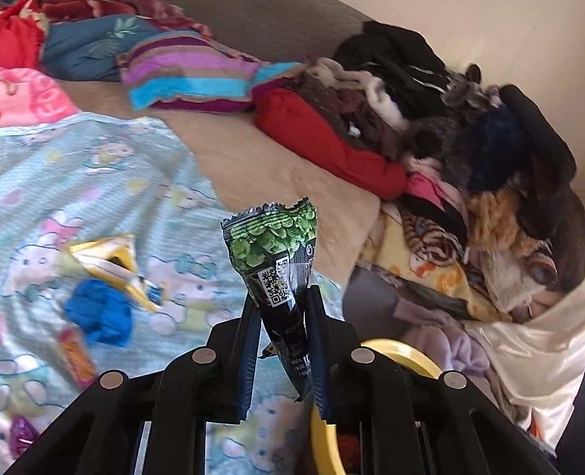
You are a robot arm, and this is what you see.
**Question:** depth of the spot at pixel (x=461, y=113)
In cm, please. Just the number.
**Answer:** 87.1

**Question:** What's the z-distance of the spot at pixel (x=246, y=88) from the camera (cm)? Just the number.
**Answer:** 77.9

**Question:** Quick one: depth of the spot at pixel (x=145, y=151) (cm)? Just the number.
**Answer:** 45.3

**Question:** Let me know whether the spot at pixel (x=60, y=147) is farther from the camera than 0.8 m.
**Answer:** no

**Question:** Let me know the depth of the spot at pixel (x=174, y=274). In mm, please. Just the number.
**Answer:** 315

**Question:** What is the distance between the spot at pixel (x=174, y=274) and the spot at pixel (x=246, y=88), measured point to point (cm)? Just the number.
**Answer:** 65.9

